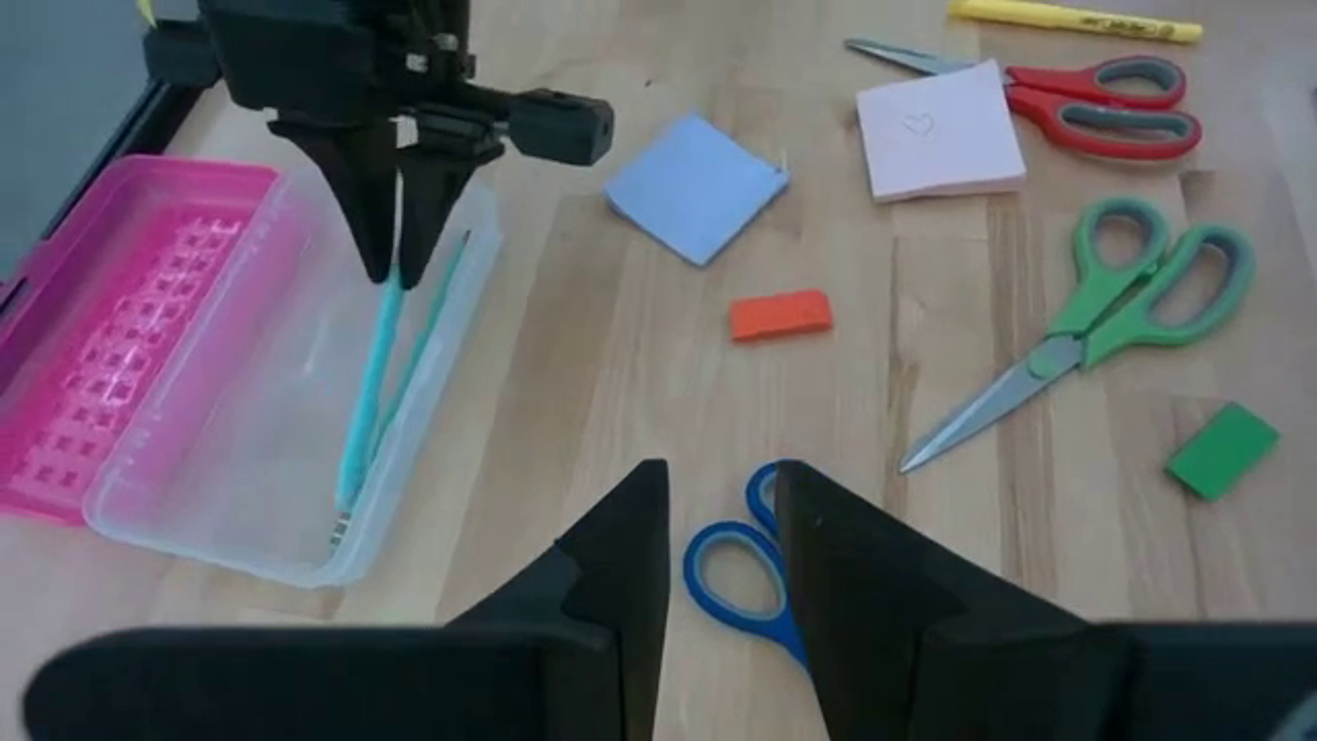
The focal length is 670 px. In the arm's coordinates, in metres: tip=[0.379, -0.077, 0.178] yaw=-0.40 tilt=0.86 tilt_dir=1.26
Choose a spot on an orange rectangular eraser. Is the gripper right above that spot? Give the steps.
Orange rectangular eraser: pixel (778, 315)
Spot straight below the gripper: (735, 642)
Error right in the image ≈ 0.027 m
Error up in the image ≈ 0.148 m
Image right, in the arm's axes = (cos(yaw), sin(yaw)) = (cos(-0.40), sin(-0.40)) = (0.921, -0.389)
Image up, in the arm's axes = (-sin(yaw), cos(yaw)) = (0.389, 0.921)
Move = error right · image right + error up · image up = 0.027 · (0.921, -0.389) + 0.148 · (0.389, 0.921) = (0.082, 0.126) m
New position = tip + move = (0.379, -0.077) + (0.082, 0.126) = (0.461, 0.049) m
Distance to move = √(0.082² + 0.126²) = 0.150 m
Lined up (within 0.02 m)? 0.150 ≥ 0.02, so no
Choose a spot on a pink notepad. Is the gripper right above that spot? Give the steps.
Pink notepad: pixel (935, 120)
Spot straight below the gripper: (735, 642)
Error right in the image ≈ 0.121 m
Error up in the image ≈ 0.261 m
Image right, in the arm's axes = (cos(yaw), sin(yaw)) = (cos(-0.40), sin(-0.40)) = (0.921, -0.389)
Image up, in the arm's axes = (-sin(yaw), cos(yaw)) = (0.389, 0.921)
Move = error right · image right + error up · image up = 0.121 · (0.921, -0.389) + 0.261 · (0.389, 0.921) = (0.213, 0.193) m
New position = tip + move = (0.379, -0.077) + (0.213, 0.193) = (0.592, 0.116) m
Distance to move = √(0.213² + 0.193²) = 0.287 m
Lined up (within 0.02 m)? 0.287 ≥ 0.02, so no
